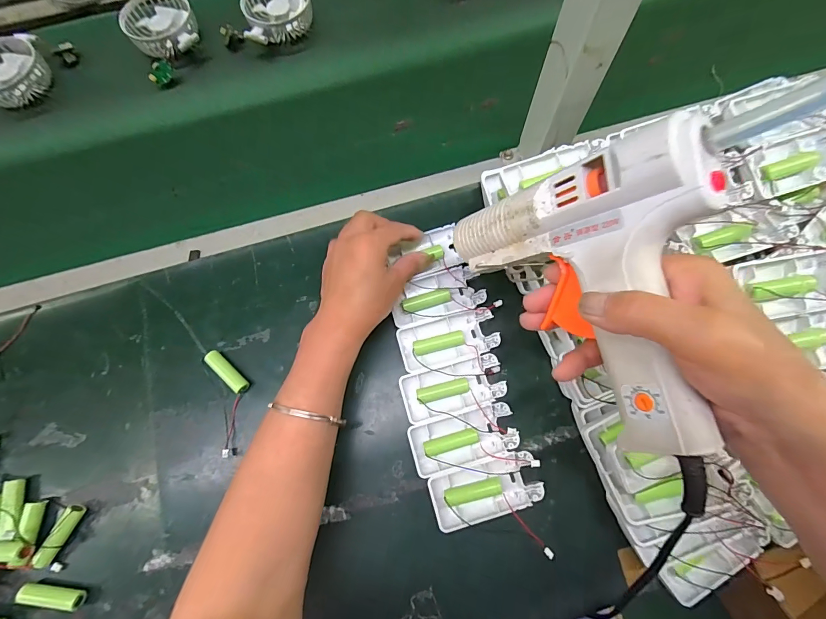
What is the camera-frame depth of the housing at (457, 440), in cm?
33.6
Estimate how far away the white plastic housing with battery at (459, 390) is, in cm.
34.7
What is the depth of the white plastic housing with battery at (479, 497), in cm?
32.5
